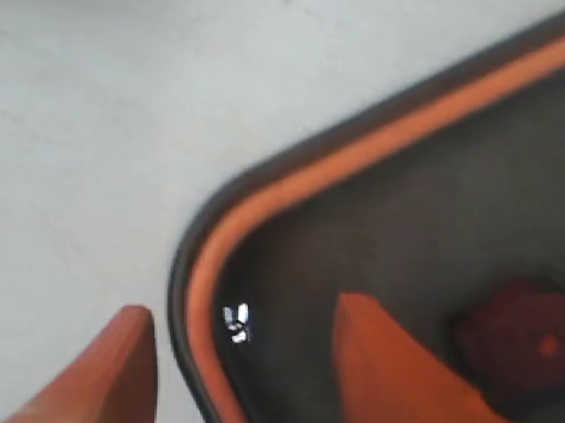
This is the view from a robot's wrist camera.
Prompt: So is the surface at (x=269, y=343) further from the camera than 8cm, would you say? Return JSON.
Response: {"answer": true}

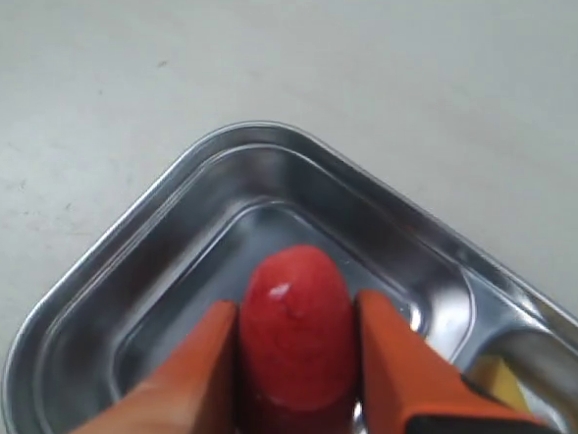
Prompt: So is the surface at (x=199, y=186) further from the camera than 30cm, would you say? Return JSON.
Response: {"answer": false}

